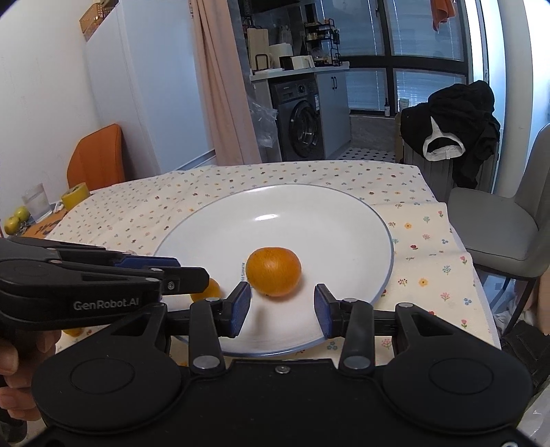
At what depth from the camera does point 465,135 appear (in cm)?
73.3

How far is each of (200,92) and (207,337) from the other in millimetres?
1225

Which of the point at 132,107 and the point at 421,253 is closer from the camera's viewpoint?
the point at 421,253

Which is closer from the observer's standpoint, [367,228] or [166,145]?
[367,228]

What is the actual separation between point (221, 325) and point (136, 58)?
1.104 meters

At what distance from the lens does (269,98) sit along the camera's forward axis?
143.1 centimetres

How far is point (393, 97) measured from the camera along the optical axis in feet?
7.070

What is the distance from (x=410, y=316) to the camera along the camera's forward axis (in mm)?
78

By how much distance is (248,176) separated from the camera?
16.84 inches

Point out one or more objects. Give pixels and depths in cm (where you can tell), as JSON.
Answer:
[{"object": "large white plate", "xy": [337, 220], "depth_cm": 24.5}, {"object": "bigger orange", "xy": [274, 272], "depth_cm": 16.3}, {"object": "small orange fruit", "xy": [210, 291]}, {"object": "glass", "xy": [36, 206]}]

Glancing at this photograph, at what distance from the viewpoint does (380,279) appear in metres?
0.158

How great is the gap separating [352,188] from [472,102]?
2.844 feet

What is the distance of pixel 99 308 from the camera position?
0.271ft

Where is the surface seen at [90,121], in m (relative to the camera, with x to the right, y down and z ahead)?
(-1.055, -0.581, 1.026)

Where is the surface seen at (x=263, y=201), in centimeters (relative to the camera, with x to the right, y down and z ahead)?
(-2.2, -2.8, 28.3)

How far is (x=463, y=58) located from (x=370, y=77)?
1016mm

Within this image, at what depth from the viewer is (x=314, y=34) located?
2081mm

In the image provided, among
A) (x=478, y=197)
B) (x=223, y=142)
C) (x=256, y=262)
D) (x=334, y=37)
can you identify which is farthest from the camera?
(x=334, y=37)
